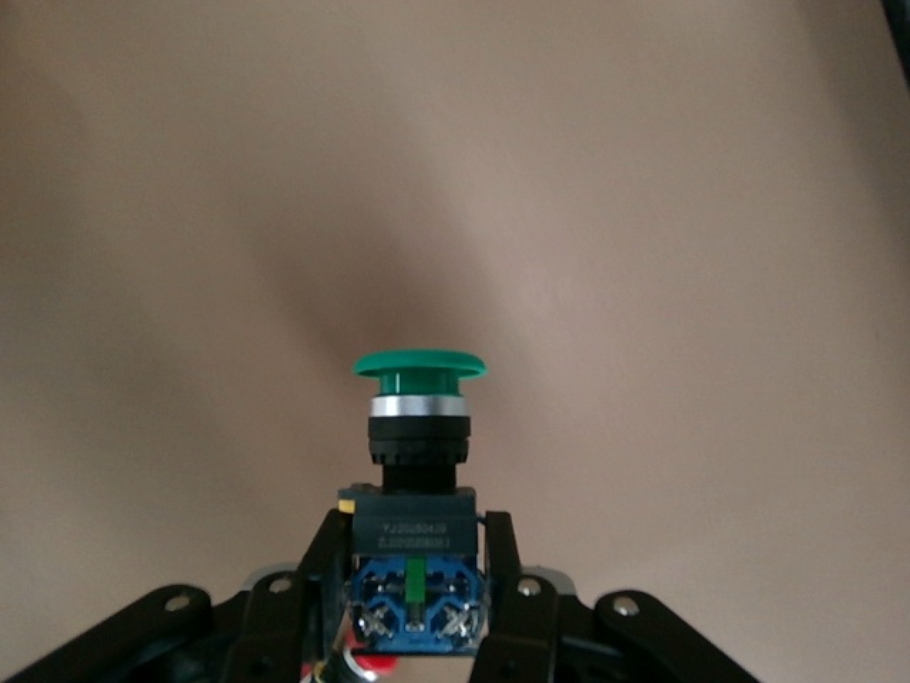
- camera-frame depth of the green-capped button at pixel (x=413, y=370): 154 millimeters.
